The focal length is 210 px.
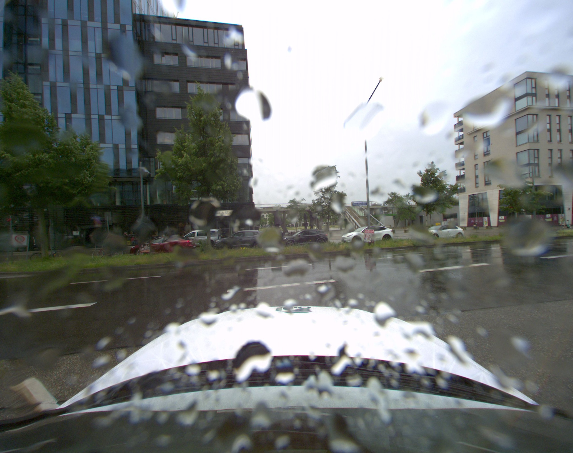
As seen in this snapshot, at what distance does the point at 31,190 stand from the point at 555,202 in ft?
210

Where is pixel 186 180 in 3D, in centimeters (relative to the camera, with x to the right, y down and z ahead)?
(-669, -282, 1377)

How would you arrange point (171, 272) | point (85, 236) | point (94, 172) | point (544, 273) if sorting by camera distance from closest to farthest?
point (544, 273) < point (171, 272) < point (94, 172) < point (85, 236)

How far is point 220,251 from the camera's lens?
14522mm

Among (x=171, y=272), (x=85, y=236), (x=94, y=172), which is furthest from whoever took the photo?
(x=85, y=236)

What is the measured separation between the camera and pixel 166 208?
26.9m

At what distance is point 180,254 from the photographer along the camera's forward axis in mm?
14136

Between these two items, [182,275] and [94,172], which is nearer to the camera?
[182,275]

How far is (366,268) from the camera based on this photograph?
14.4 m

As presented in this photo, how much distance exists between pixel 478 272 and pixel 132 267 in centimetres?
1402

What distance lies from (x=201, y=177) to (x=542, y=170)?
5220 centimetres

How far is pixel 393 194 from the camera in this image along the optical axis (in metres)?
77.0

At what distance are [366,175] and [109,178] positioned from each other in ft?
63.8

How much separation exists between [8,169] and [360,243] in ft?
69.3

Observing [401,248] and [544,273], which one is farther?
[401,248]

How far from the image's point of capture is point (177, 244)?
16.4m

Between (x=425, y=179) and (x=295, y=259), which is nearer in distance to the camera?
(x=295, y=259)

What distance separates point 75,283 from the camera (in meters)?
10.4

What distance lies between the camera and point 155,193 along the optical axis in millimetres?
33378

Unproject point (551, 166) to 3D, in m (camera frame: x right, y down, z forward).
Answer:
(43.68, -9.70, 35.87)

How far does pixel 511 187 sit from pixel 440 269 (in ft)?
64.4

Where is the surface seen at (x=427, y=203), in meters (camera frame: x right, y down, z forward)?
(10.91, -1.71, 17.02)

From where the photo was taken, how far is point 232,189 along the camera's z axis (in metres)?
13.9
